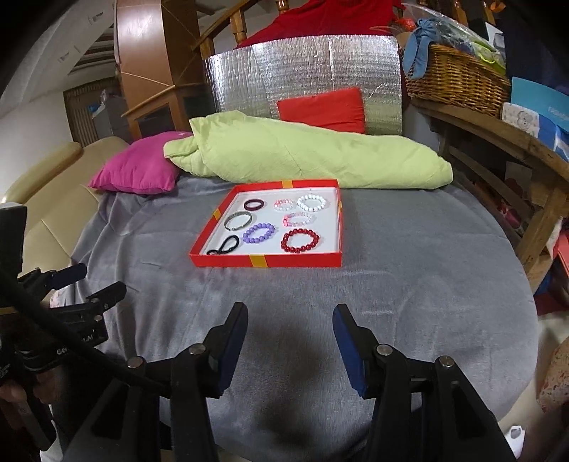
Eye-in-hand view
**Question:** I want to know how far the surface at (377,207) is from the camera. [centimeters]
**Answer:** roughly 45.1 centimeters

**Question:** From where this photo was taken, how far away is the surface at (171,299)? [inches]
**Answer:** roughly 13.0 inches

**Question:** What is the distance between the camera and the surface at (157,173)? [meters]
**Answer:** roughly 0.618 meters

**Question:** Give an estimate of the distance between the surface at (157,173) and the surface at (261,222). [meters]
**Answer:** roughly 0.478 meters

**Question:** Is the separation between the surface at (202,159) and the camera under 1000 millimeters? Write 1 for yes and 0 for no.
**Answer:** 1

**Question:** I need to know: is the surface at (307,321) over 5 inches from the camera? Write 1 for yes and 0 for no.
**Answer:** 1

